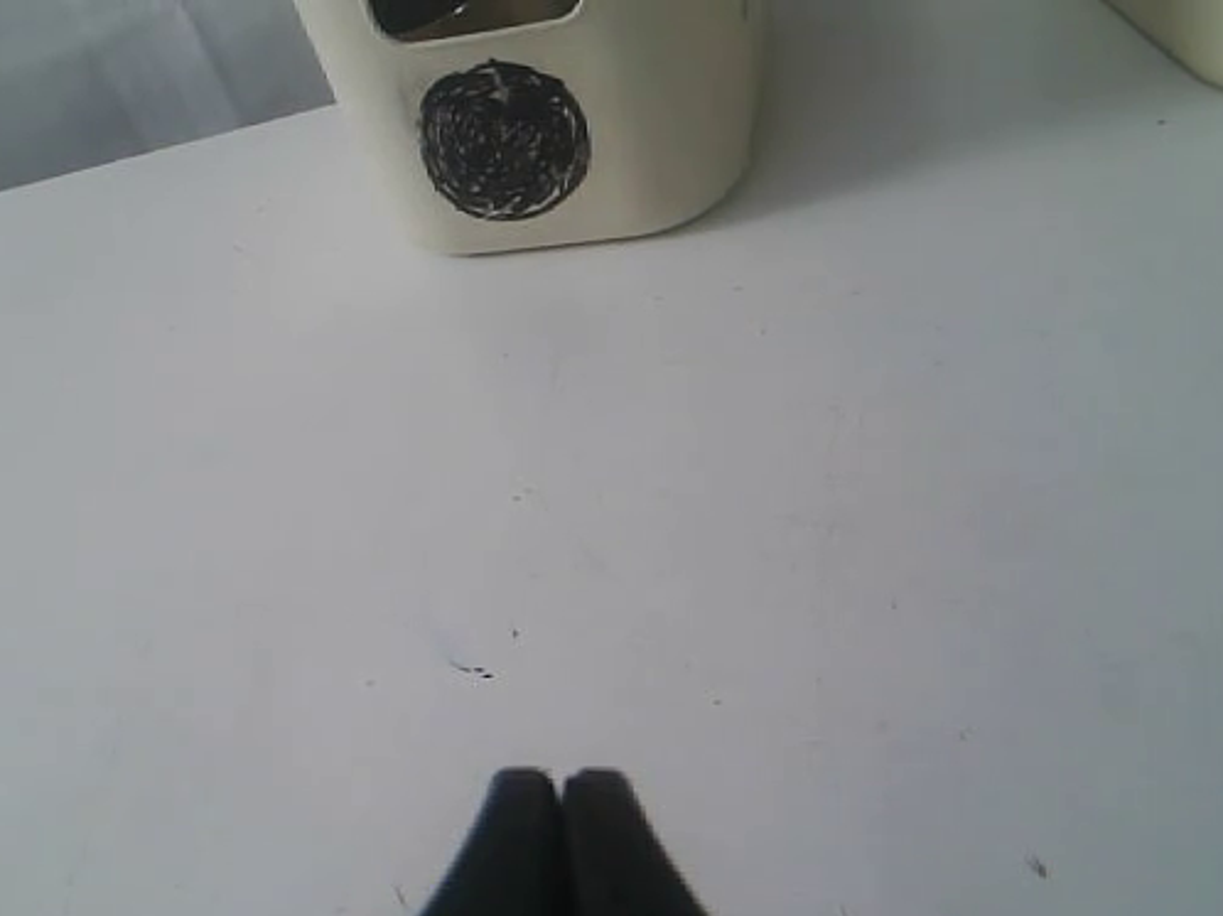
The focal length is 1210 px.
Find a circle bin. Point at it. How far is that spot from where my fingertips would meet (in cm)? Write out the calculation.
Where the fingertips would meet: at (560, 857), depth ≈ 12.0 cm
Circle bin: at (548, 121), depth ≈ 44.9 cm
Forward = object depth - fingertip depth = 44.9 - 12.0 = 32.9 cm
Right of the fingertips ≈ 0.0 cm
Down from the fingertips ≈ -18.5 cm
Distance = √(forward² + right² + down²) = √(32.9² + 0.0² + (-18.5)²) = 37.7 cm
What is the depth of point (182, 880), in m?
0.296
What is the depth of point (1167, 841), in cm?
24.5
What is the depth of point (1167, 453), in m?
0.329
